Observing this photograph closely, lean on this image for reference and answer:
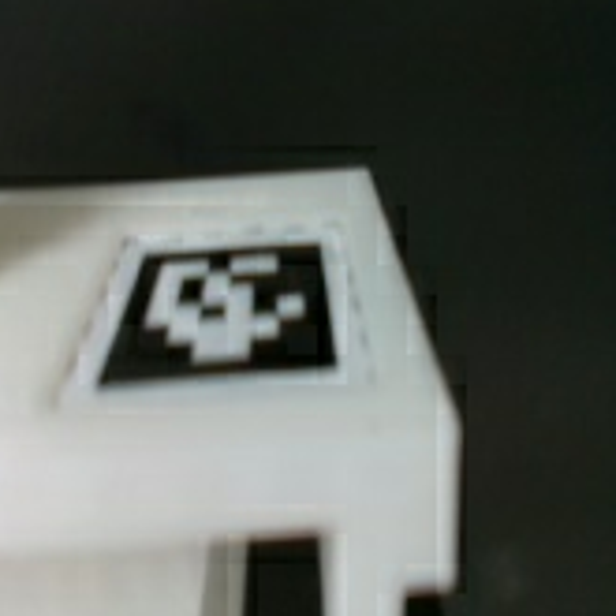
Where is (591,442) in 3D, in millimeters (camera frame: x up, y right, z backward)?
(-18, 69, -147)

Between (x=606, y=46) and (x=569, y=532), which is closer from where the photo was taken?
(x=606, y=46)

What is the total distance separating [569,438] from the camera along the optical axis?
0.147m

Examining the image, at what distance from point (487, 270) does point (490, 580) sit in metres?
0.048

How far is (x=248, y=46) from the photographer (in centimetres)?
12.7

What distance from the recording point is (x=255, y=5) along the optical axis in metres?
0.125

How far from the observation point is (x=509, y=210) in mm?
135

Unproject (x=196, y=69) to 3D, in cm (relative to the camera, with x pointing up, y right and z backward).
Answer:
(3.0, -2.5, -12.8)

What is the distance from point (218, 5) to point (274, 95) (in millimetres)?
16

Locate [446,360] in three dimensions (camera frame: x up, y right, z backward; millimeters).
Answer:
(-7, 33, -143)

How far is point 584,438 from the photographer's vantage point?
0.483 feet

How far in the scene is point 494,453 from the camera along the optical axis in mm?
148

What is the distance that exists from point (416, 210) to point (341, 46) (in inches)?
1.08

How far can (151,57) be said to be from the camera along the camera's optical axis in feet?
0.419

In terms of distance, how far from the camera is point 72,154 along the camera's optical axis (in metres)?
0.133

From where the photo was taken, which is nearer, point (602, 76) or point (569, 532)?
point (602, 76)

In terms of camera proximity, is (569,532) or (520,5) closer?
(520,5)

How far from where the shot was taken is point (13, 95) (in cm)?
13.0

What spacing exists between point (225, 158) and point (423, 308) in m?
0.050

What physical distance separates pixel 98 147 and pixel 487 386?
97 millimetres
